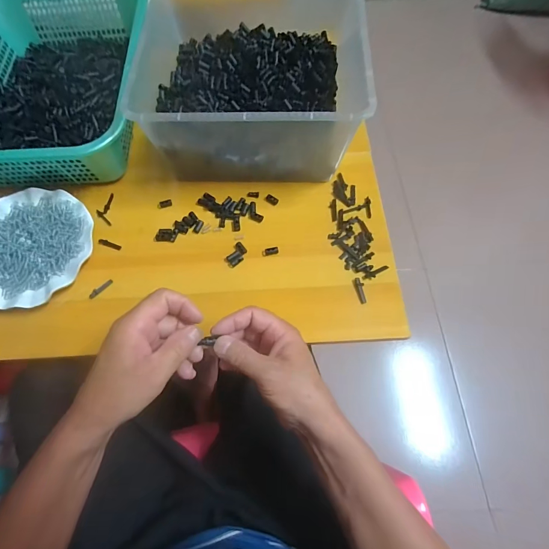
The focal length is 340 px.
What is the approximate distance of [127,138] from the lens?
516mm

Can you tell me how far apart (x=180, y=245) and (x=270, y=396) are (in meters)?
0.273

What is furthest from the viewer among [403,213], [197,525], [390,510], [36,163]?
[403,213]

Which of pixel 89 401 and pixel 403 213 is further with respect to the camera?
pixel 403 213

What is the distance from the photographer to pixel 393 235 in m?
1.138

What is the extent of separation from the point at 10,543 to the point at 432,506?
5.005 ft

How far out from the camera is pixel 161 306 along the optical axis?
0.306m

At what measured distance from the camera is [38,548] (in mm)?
263

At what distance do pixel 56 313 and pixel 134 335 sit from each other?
22.9cm

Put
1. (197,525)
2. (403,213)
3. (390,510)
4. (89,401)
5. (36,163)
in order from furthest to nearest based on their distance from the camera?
1. (403,213)
2. (36,163)
3. (197,525)
4. (390,510)
5. (89,401)

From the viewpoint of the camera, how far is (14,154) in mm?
456

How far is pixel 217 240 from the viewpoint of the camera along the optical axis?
493 millimetres

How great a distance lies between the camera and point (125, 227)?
1.638 feet

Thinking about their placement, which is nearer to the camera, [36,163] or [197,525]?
[197,525]

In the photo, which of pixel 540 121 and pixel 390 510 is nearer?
pixel 390 510

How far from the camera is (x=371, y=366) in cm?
176.3

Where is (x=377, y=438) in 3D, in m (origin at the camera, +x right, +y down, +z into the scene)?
(0.490, 0.782, 1.643)

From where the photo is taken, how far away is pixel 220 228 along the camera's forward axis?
1.638ft

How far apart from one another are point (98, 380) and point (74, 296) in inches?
8.76

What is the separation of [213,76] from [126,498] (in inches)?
24.25

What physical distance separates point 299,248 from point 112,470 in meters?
0.383

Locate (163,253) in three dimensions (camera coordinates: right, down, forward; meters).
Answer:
(-0.159, -0.030, 0.483)

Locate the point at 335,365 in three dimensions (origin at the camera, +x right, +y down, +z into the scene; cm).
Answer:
(31.4, 47.3, 179.5)
